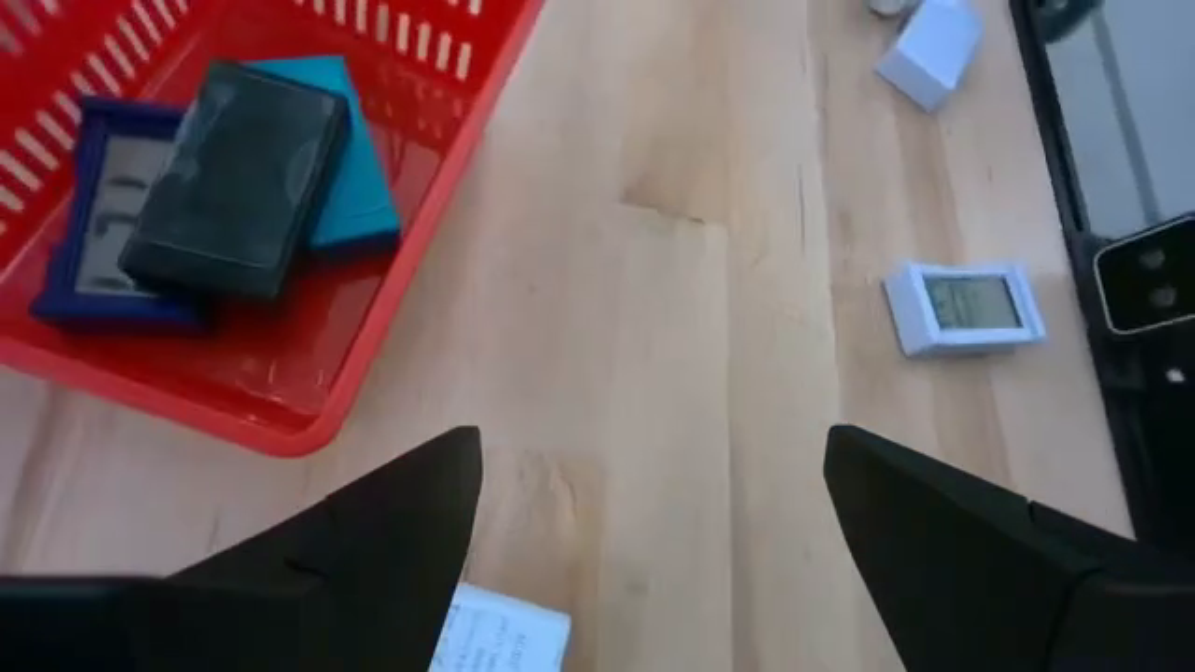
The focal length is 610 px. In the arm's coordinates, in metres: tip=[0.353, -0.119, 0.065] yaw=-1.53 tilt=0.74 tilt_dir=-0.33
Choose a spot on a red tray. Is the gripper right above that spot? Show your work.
Red tray: pixel (258, 383)
Going straight down, the gripper lands at: (556, 487)
Error right in the image: about -0.083 m
Error up in the image: about 0.024 m
Image right, in the arm's axes = (cos(yaw), sin(yaw)) = (cos(-1.53), sin(-1.53)) = (0.041, -0.999)
Image up, in the arm's axes = (-sin(yaw), cos(yaw)) = (0.999, 0.041)
Move = error right * image right + error up * image up = -0.083 * (0.041, -0.999) + 0.024 * (0.999, 0.041) = (0.021, 0.084) m
New position = tip + move = (0.353, -0.119) + (0.021, 0.084) = (0.374, -0.035) m
Length of the move = sqrt(0.021^2 + 0.084^2) = 0.087 m
Lined up (within 0.02 m)? 0.087 >= 0.02, so no
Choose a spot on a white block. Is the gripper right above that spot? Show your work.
White block: pixel (927, 58)
Going straight down, the gripper lands at: (556, 487)
Error right in the image: about 0.164 m
Error up in the image: about 0.193 m
Image right, in the arm's axes = (cos(yaw), sin(yaw)) = (cos(-1.53), sin(-1.53)) = (0.041, -0.999)
Image up, in the arm's axes = (-sin(yaw), cos(yaw)) = (0.999, 0.041)
Move = error right * image right + error up * image up = 0.164 * (0.041, -0.999) + 0.193 * (0.999, 0.041) = (0.200, -0.156) m
New position = tip + move = (0.353, -0.119) + (0.200, -0.156) = (0.553, -0.275) m
Length of the move = sqrt(0.200^2 + (-0.156)^2) = 0.254 m
Lined up (within 0.02 m)? 0.254 >= 0.02, so no
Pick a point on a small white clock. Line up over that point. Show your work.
Small white clock: pixel (964, 307)
Going straight down, the gripper lands at: (556, 487)
Error right in the image: about 0.161 m
Error up in the image: about 0.072 m
Image right, in the arm's axes = (cos(yaw), sin(yaw)) = (cos(-1.53), sin(-1.53)) = (0.041, -0.999)
Image up, in the arm's axes = (-sin(yaw), cos(yaw)) = (0.999, 0.041)
Move = error right * image right + error up * image up = 0.161 * (0.041, -0.999) + 0.072 * (0.999, 0.041) = (0.079, -0.158) m
New position = tip + move = (0.353, -0.119) + (0.079, -0.158) = (0.432, -0.277) m
Length of the move = sqrt(0.079^2 + (-0.158)^2) = 0.177 m
Lined up before moving (within 0.02 m)? 0.177 >= 0.02, so no
